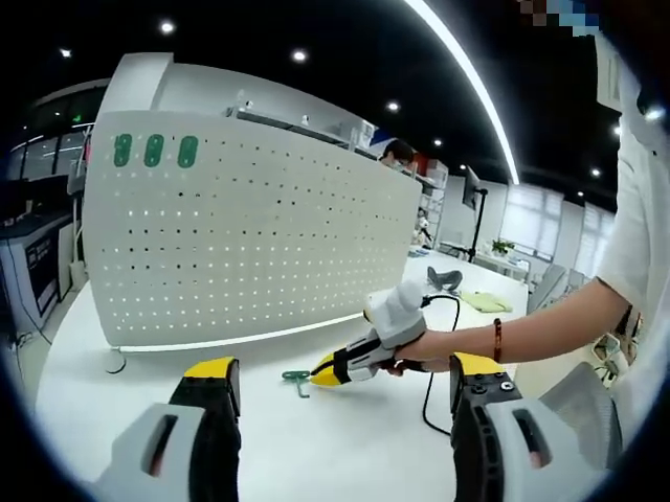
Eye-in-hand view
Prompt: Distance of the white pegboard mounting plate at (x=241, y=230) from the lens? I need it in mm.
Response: Roughly 309 mm.

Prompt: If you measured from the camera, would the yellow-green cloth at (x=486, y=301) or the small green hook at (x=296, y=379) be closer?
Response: the small green hook

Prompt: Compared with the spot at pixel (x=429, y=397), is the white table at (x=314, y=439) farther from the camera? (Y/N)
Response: N

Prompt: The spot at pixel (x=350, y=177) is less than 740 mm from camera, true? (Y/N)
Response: Y

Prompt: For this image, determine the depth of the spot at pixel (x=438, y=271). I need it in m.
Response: I'd say 1.192 m.

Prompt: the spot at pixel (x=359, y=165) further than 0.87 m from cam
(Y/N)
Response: N

